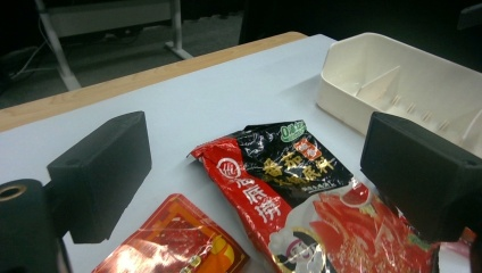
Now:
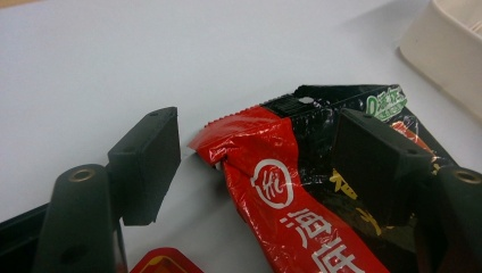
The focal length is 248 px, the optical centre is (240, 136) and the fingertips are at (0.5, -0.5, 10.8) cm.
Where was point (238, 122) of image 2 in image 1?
[210, 142]
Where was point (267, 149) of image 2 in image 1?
[225, 153]
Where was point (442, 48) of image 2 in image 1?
[334, 99]
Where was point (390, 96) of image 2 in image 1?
[297, 125]
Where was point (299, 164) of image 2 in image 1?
[243, 160]
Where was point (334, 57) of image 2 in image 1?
[274, 111]
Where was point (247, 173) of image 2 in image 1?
[214, 162]
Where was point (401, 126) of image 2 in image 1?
[304, 141]
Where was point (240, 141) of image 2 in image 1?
[209, 148]
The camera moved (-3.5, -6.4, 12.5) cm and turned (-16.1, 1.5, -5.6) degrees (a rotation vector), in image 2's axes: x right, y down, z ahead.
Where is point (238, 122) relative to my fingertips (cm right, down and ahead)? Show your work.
Same point in image 1: (210, 142)
Lens distortion: small
With the camera's turn undone = (210, 142) rotated by (16.1, -1.5, 5.6) degrees = (205, 67)
Disparity in y = 67 - 122 = -55 px
Pixels from centre = 67 - 136 = -69 px
Depth = (focal length × move down - pixels from centre × move ahead) / disparity = (248 × (-6.4) - (-69) × 12.5) / (-55) = (-1587.2 - (-862.5)) / (-55) = -724.7 / (-55) = 13.2 cm
Right of the camera = (x - centre x) × depth / focal length = (238 - 240) × 13.2 / 248 = -0.1 cm
Down from the camera = (y - centre y) × depth / focal length = (122 - 136) × 13.2 / 248 = -0.7 cm
Offset = (right, down, depth) - fingertips = (-0.1, -0.7, 13.2) - (0.5, -0.5, 10.8) = (-0.6, -0.2, 2.4) cm
Between the fingers? no
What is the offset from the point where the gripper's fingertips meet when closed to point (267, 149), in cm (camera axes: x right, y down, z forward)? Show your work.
Same point in image 1: (225, 153)
Lens distortion: small
With the camera's turn undone = (225, 153) rotated by (16.1, -1.5, 5.6) degrees = (220, 81)
Disparity in y = 81 - 149 = -68 px
Pixels from centre = 81 - 136 = -55 px
Depth = (focal length × move down - pixels from centre × move ahead) / disparity = (248 × (-6.4) - (-55) × 12.5) / (-68) = (-1587.2 - (-687.5)) / (-68) = -899.7 / (-68) = 13.2 cm
Right of the camera = (x - centre x) × depth / focal length = (267 - 240) × 13.2 / 248 = 1.4 cm
Down from the camera = (y - centre y) × depth / focal length = (149 - 136) × 13.2 / 248 = 0.7 cm
Offset = (right, down, depth) - fingertips = (1.4, 0.7, 13.2) - (0.5, -0.5, 10.8) = (0.9, 1.2, 2.4) cm
Between the fingers? no
